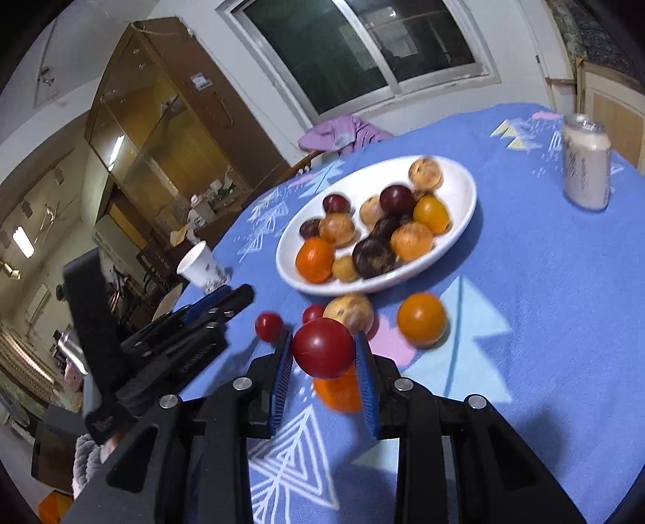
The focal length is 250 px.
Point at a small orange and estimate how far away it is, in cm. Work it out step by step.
Location: (314, 259)
Edge pixels: (299, 251), (331, 269)
Span in the image = √((331 - 299)² + (269 - 251)²) = 37 px
True span ≈ 3.9 cm
Distance = focal length · true span / span in the image = 250 · 3.9 / 37 = 26.4 cm
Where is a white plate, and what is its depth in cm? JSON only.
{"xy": [458, 192], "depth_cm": 24.9}
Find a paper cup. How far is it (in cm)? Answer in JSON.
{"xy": [198, 266], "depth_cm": 38.1}
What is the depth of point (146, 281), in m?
1.860
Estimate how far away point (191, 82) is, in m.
0.863
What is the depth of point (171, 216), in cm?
166.3
